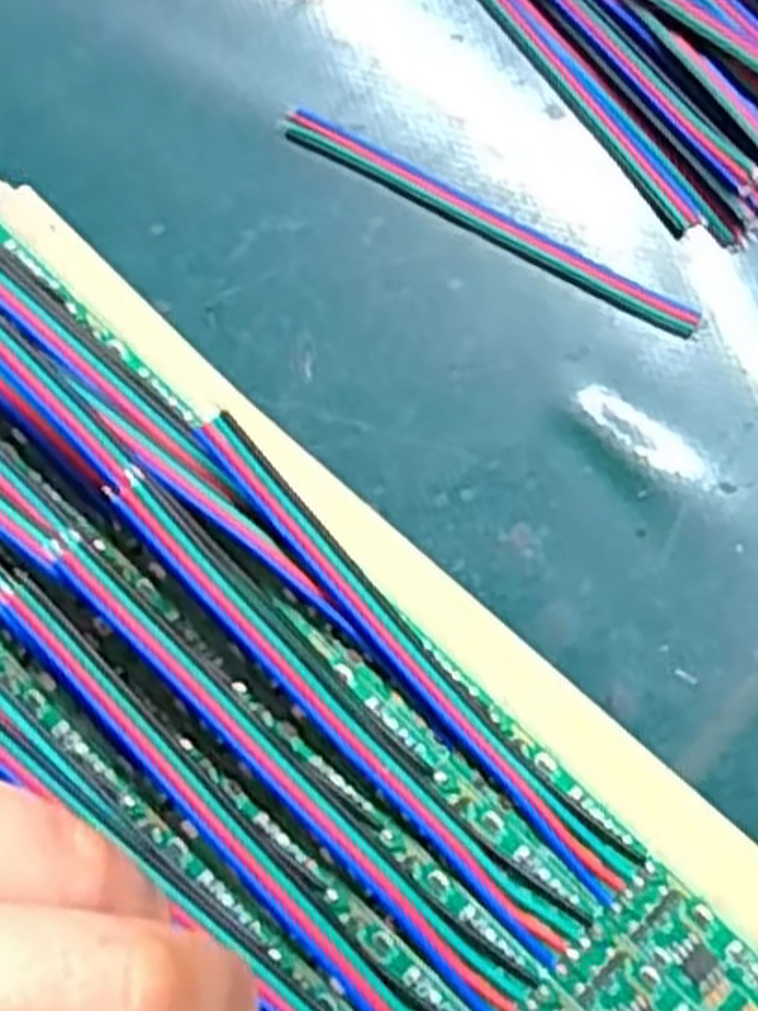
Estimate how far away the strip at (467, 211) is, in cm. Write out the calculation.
Opposite edges: (284, 118), (697, 330)
Physical span ≈ 9.6 cm
Apparent span = √((697 - 284)² + (330 - 118)²) = 464 px
Focal length ≈ 1250 px
Distance = focal length × physical span / apparent span = 1250 × 9.6 / 464 = 25.9 cm
